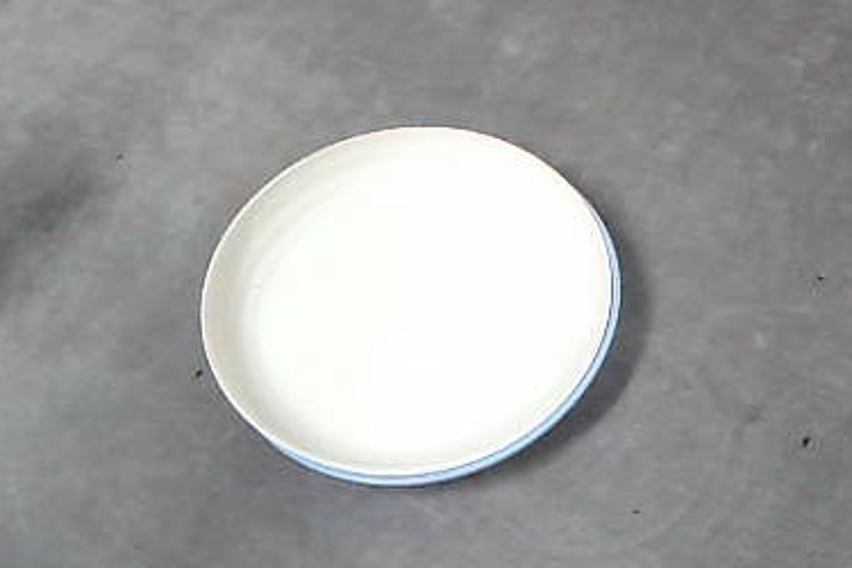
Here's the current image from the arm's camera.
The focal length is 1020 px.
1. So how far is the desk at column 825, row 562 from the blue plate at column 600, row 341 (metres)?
about 0.133 m
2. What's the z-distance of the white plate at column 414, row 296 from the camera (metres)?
about 0.519 m
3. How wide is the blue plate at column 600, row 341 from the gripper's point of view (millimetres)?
about 197 mm
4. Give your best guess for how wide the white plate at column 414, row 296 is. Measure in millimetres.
about 210 mm
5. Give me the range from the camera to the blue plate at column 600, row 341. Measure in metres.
about 0.467 m
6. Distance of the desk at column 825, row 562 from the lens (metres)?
about 0.419 m
